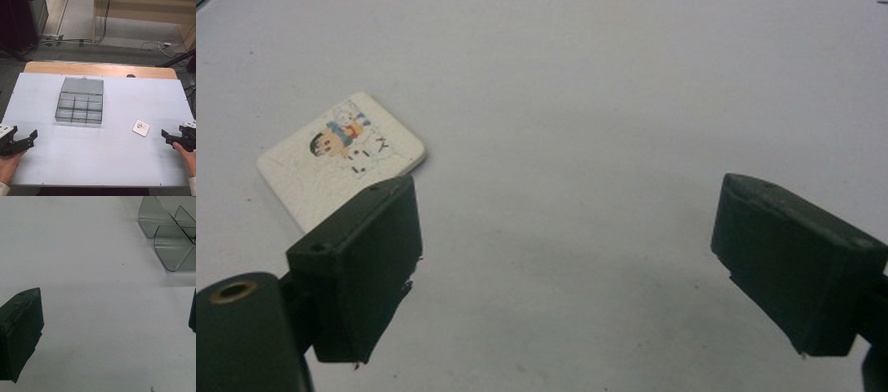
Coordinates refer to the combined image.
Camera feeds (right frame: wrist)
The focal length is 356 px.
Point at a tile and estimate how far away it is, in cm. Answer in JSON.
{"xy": [342, 160], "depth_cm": 15.3}
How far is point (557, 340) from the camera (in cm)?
11.8
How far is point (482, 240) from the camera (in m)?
0.137
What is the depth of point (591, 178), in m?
0.148
